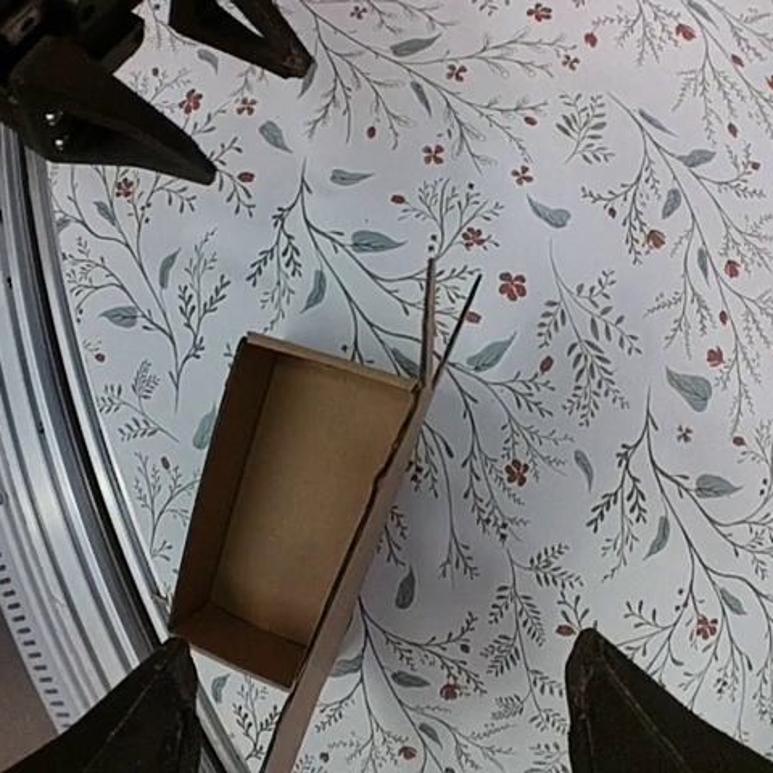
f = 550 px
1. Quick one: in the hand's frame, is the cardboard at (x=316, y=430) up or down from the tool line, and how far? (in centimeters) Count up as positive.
-7.0
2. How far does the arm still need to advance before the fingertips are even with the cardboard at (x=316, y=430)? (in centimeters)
21.3
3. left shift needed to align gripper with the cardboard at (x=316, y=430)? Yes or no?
yes
